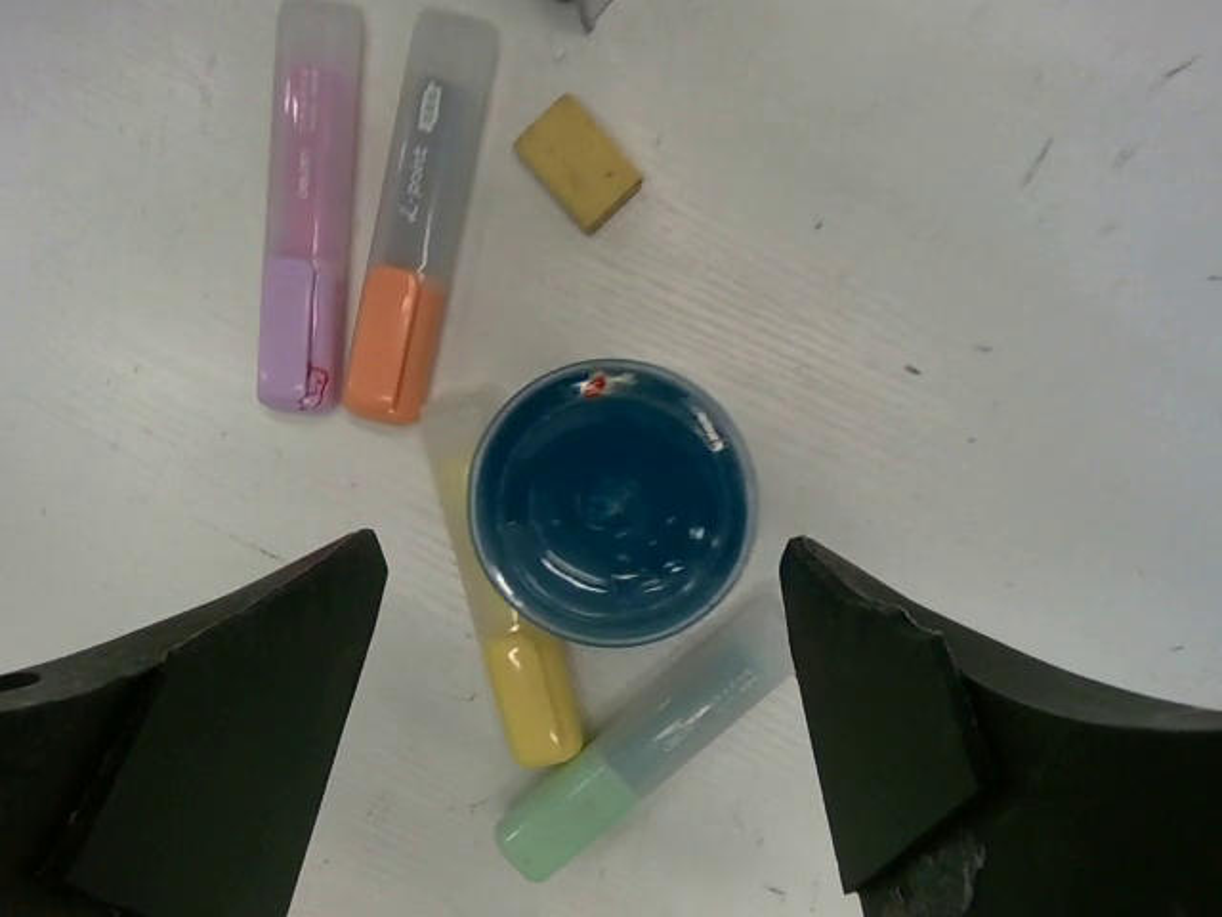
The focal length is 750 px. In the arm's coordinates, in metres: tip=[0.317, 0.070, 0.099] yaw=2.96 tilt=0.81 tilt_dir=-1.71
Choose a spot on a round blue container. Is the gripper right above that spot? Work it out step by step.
Round blue container: at (613, 482)
Where the gripper would land: (587, 538)
Offset right in the image ~ 0.006 m
Offset up in the image ~ 0.013 m
Image right, in the arm's axes = (cos(yaw), sin(yaw)) = (cos(2.96), sin(2.96)) = (-0.984, 0.181)
Image up, in the arm's axes = (-sin(yaw), cos(yaw)) = (-0.181, -0.984)
Move = offset right * image right + offset up * image up = 0.006 * (-0.984, 0.181) + 0.013 * (-0.181, -0.984) = (-0.008, -0.012) m
New position = tip + move = (0.317, 0.070) + (-0.008, -0.012) = (0.309, 0.058) m
Distance to move = sqrt((-0.008)**2 + (-0.012)**2) = 0.014 m
Lined up (within 0.02 m)? 0.014 < 0.02, so yes
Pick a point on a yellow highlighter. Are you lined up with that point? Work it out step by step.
Yellow highlighter: at (524, 658)
Where the gripper would land: (587, 538)
Offset right in the image ~ -0.023 m
Offset up in the image ~ -0.045 m
Image right, in the arm's axes = (cos(yaw), sin(yaw)) = (cos(2.96), sin(2.96)) = (-0.984, 0.181)
Image up, in the arm's axes = (-sin(yaw), cos(yaw)) = (-0.181, -0.984)
Move = offset right * image right + offset up * image up = -0.023 * (-0.984, 0.181) + (-0.045) * (-0.181, -0.984) = (0.031, 0.040) m
New position = tip + move = (0.317, 0.070) + (0.031, 0.040) = (0.348, 0.110) m
Distance to move = sqrt(0.031**2 + 0.040**2) = 0.051 m
Lined up (within 0.02 m)? 0.051 >= 0.02, so no
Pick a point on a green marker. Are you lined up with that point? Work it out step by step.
Green marker: at (697, 698)
Where the gripper would land: (587, 538)
Offset right in the image ~ 0.029 m
Offset up in the image ~ -0.058 m
Image right, in the arm's axes = (cos(yaw), sin(yaw)) = (cos(2.96), sin(2.96)) = (-0.984, 0.181)
Image up, in the arm's axes = (-sin(yaw), cos(yaw)) = (-0.181, -0.984)
Move = offset right * image right + offset up * image up = 0.029 * (-0.984, 0.181) + (-0.058) * (-0.181, -0.984) = (-0.018, 0.062) m
New position = tip + move = (0.317, 0.070) + (-0.018, 0.062) = (0.299, 0.132) m
Distance to move = sqrt((-0.018)**2 + 0.062**2) = 0.065 m
Lined up (within 0.02 m)? 0.065 >= 0.02, so no
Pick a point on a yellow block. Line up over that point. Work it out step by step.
Yellow block: at (569, 153)
Where the gripper would land: (587, 538)
Offset right in the image ~ -0.009 m
Offset up in the image ~ 0.101 m
Image right, in the arm's axes = (cos(yaw), sin(yaw)) = (cos(2.96), sin(2.96)) = (-0.984, 0.181)
Image up, in the arm's axes = (-sin(yaw), cos(yaw)) = (-0.181, -0.984)
Move = offset right * image right + offset up * image up = -0.009 * (-0.984, 0.181) + 0.101 * (-0.181, -0.984) = (-0.009, -0.101) m
New position = tip + move = (0.317, 0.070) + (-0.009, -0.101) = (0.308, -0.031) m
Distance to move = sqrt((-0.009)**2 + (-0.101)**2) = 0.101 m
Already lined up (within 0.02 m)? 0.101 >= 0.02, so no
